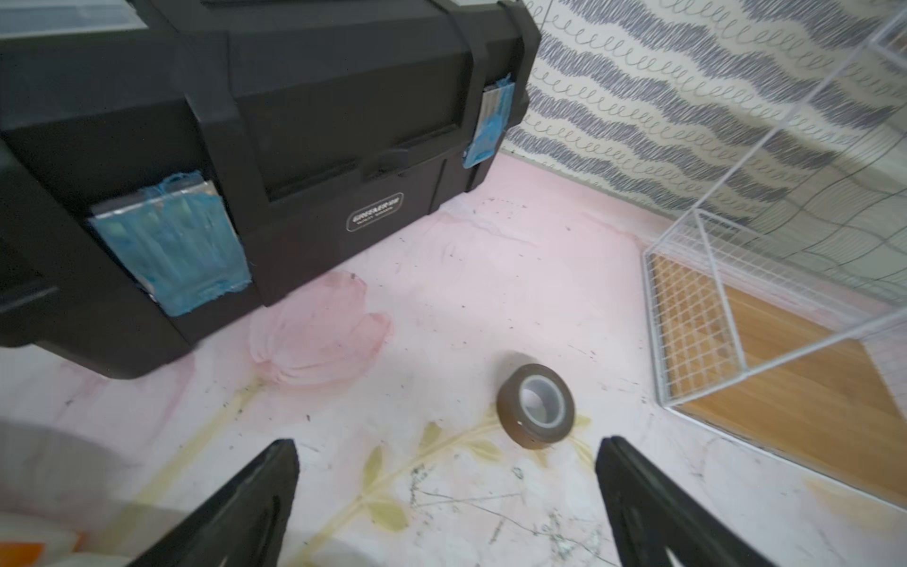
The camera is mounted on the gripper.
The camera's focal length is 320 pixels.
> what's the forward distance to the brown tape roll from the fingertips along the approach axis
About 11.7 centimetres
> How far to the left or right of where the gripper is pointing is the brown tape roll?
7.1 centimetres to the right
